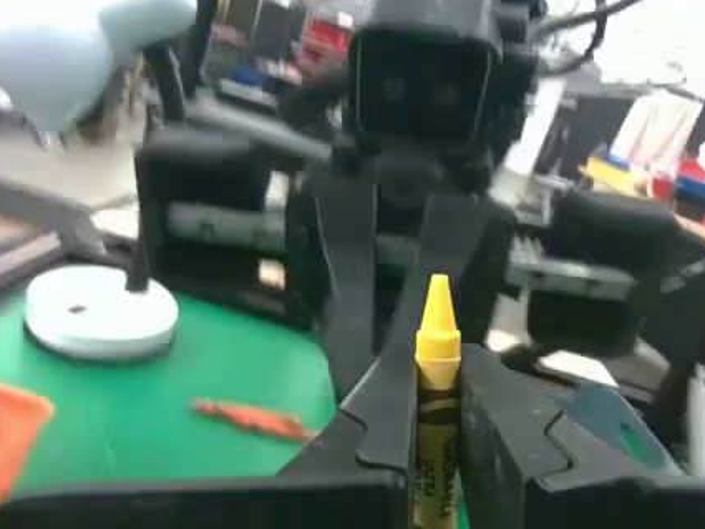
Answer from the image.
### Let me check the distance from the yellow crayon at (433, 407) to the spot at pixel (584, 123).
about 481.8 cm

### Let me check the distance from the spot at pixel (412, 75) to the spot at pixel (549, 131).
about 482.9 cm

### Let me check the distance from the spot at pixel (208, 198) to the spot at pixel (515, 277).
about 11.4 cm

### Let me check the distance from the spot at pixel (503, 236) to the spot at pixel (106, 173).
about 374.4 cm

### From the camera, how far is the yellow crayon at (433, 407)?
about 9.2 cm

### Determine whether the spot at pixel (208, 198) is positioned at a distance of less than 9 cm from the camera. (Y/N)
N

